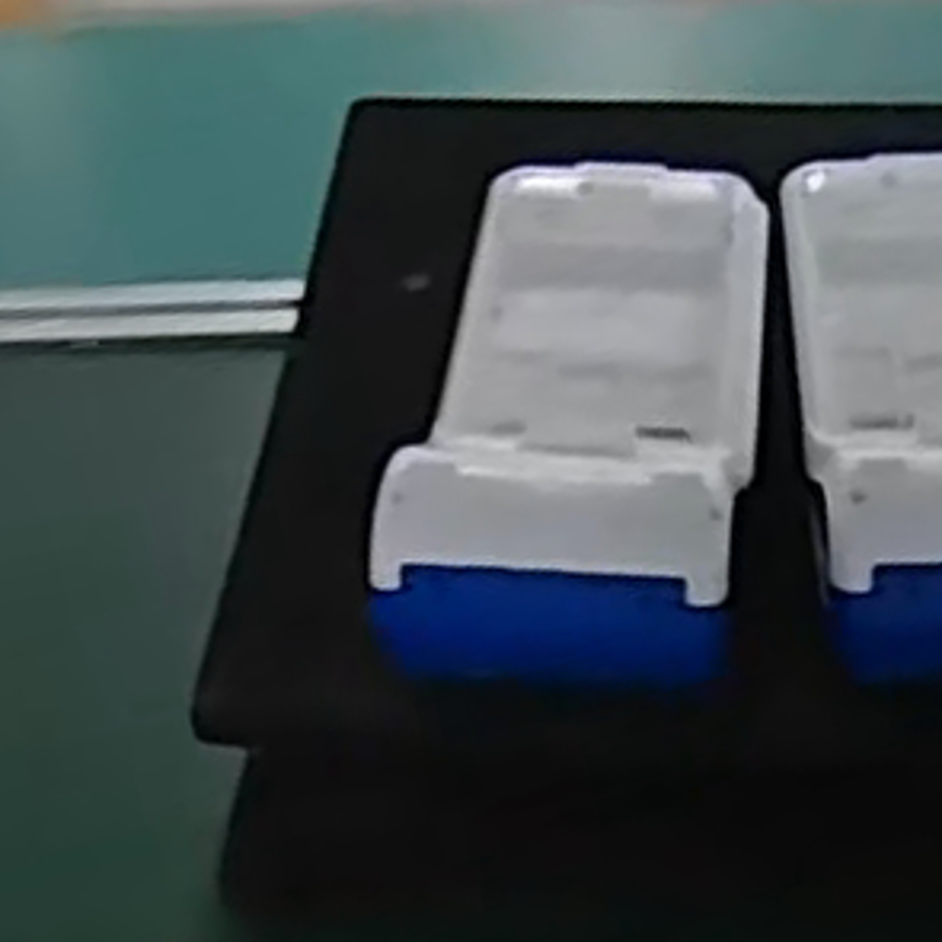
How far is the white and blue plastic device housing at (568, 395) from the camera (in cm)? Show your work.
Endpoints: (568, 164), (568, 686)
Actual size ≈ 13.0 cm
Apparent size = 686 - 164 = 522 px
Focal length ≈ 2020 px
Distance from the camera = focal length × actual size / apparent size = 2020 × 13.0 / 522 = 50.3 cm
